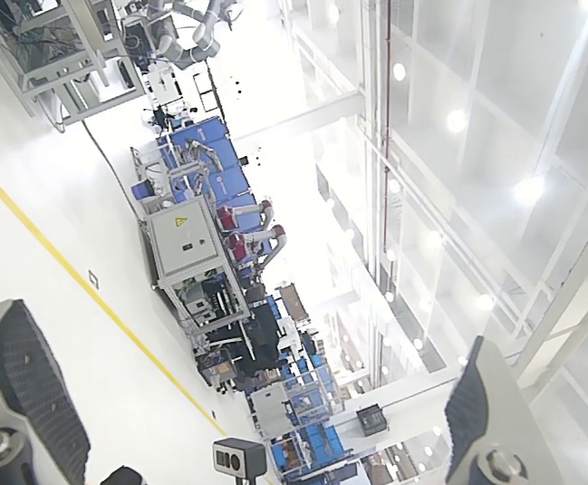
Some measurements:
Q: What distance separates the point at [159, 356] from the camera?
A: Approx. 372.6cm
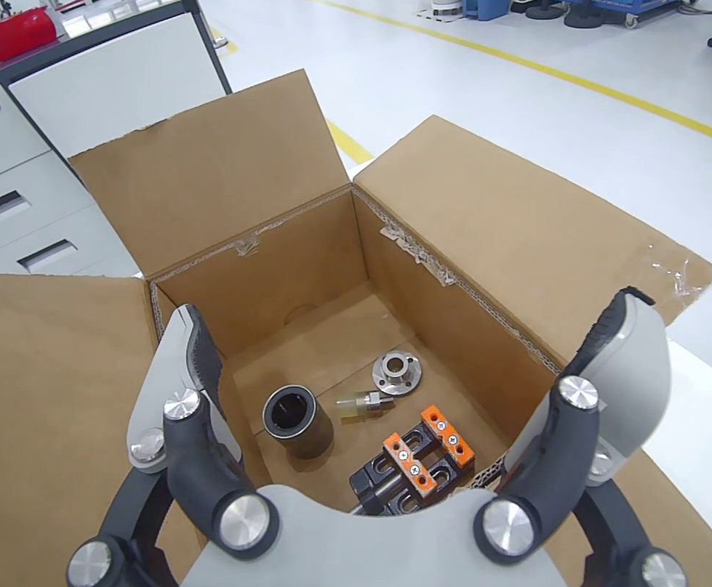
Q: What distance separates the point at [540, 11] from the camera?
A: Approx. 273.8cm
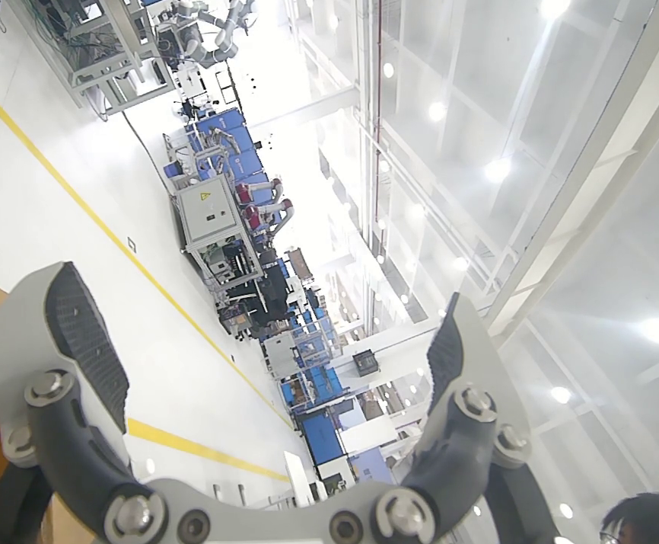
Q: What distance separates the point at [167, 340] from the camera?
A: Approx. 308.3cm
